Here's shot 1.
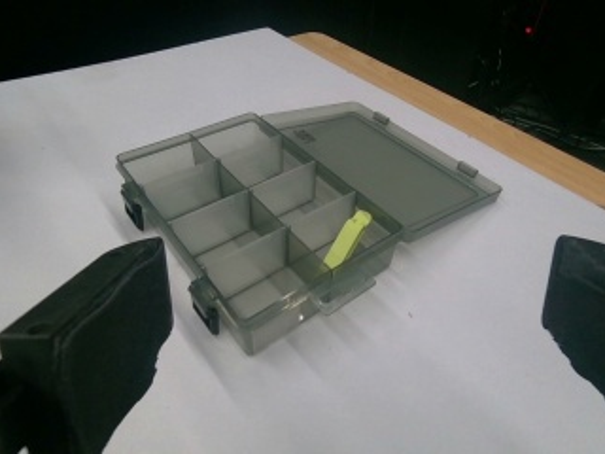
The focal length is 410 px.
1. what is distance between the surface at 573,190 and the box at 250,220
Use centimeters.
33.0 cm
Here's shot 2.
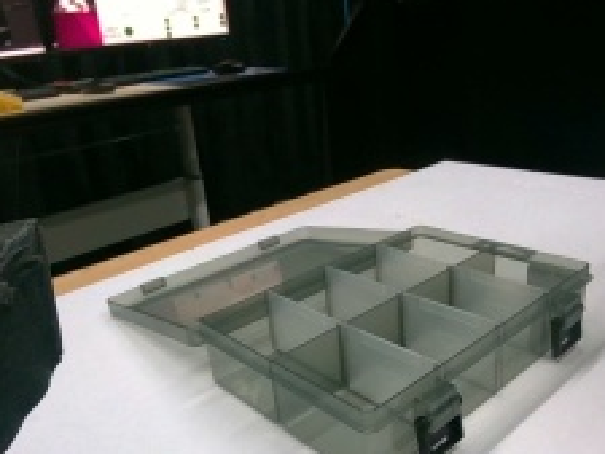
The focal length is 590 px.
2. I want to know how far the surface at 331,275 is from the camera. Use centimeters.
Its depth is about 37.4 cm.
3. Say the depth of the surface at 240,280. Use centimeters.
The surface at 240,280 sits about 46.0 cm away.
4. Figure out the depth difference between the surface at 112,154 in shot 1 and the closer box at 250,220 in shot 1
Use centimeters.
By about 8.0 cm.
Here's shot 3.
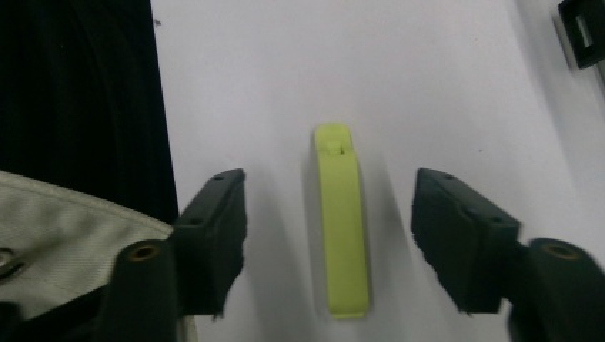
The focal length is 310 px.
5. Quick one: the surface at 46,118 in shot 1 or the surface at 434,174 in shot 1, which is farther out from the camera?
It's the surface at 46,118 in shot 1.
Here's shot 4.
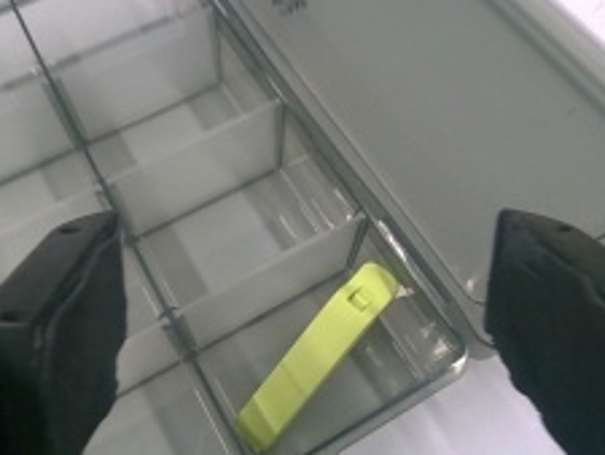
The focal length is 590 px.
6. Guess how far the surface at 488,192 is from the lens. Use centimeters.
22.3 cm, roughly.
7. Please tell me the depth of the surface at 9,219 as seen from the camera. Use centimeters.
Close to 21.1 cm.
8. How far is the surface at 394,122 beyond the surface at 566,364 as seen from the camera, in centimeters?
Roughly 15.2 cm.
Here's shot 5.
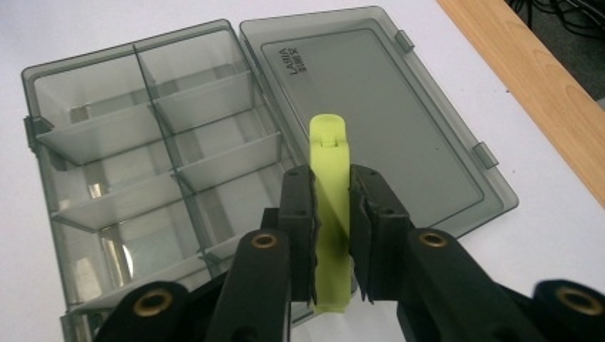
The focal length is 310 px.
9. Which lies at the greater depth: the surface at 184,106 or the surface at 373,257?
The surface at 184,106 is deeper.
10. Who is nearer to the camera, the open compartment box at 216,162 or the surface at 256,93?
The open compartment box at 216,162 is the nearer one.
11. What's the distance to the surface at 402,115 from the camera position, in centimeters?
Depth: 24.2 cm.
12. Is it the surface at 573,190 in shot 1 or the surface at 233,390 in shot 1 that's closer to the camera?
The surface at 233,390 in shot 1 is in front.
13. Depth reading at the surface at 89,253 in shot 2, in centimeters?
The camera is 165.5 cm from the surface at 89,253 in shot 2.
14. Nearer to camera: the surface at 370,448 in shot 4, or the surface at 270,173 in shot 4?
It's the surface at 370,448 in shot 4.
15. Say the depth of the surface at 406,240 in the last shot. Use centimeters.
Around 6.9 cm.
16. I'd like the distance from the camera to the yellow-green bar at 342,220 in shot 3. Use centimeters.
10.7 cm.
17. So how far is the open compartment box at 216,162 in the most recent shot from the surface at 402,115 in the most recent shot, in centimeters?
Roughly 14.8 cm in a straight line.
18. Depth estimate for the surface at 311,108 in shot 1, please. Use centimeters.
The depth is 43.6 cm.
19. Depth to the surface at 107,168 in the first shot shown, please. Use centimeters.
The depth is 38.9 cm.
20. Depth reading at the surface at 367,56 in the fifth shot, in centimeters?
I'd say 25.9 cm.
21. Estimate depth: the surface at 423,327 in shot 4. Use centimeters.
Around 19.7 cm.
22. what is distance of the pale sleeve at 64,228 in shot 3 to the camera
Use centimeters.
11.2 cm.
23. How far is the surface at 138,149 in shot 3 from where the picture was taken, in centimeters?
Its depth is about 15.5 cm.
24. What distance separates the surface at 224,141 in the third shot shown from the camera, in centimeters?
11.7 cm.
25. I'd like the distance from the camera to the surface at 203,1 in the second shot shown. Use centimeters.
Around 155.1 cm.
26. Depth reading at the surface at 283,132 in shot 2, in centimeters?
212.9 cm or so.
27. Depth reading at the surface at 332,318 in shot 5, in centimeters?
That's 18.9 cm.
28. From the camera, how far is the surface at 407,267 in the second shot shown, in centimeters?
38.7 cm.
